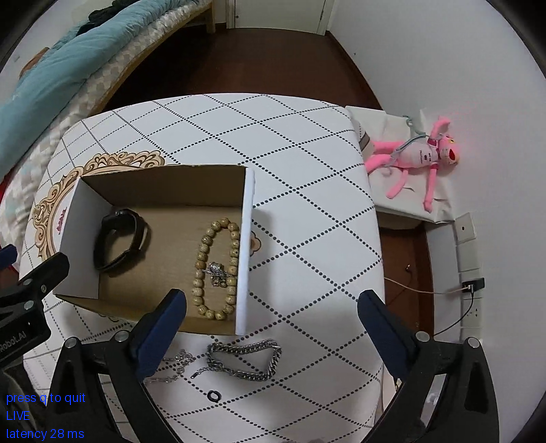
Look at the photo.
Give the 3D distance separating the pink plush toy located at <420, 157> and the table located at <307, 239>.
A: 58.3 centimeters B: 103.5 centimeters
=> A
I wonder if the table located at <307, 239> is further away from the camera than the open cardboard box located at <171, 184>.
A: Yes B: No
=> A
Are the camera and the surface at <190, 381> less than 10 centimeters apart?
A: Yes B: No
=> B
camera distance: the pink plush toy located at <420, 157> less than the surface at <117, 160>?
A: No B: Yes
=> A
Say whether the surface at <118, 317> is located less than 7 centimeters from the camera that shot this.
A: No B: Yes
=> A
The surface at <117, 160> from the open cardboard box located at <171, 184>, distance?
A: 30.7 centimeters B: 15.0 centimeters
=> B
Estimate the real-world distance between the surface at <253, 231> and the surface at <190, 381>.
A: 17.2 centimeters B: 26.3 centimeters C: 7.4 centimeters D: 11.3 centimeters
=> A
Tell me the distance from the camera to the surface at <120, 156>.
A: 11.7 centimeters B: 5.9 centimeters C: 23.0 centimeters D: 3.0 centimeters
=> C
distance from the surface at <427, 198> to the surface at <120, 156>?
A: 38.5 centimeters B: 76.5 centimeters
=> B
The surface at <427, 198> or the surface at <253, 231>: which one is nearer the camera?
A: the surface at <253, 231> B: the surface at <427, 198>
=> A
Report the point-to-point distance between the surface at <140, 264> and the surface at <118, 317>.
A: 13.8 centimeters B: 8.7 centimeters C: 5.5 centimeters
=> B
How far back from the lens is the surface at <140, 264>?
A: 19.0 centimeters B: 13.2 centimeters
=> A
